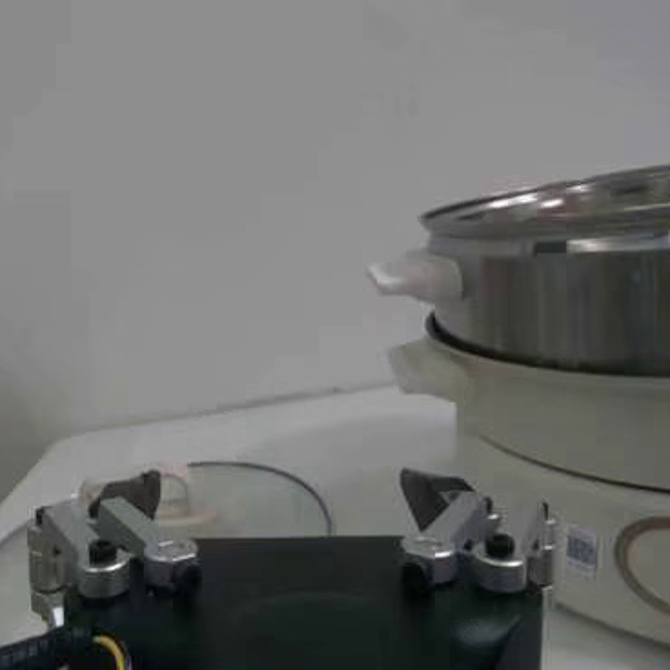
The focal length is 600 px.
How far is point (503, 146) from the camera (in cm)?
66.5
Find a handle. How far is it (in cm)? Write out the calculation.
Pixel: (421, 275)
Edges: (370, 276), (461, 276)
Size in the image = 461 - 370 = 91 px
Physical size ≈ 5.4 cm
Depth = focal length * physical size / size in the image = 600 * 5.4 / 91 = 35.6 cm
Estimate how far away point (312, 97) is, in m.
0.660
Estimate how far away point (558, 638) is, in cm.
31.4
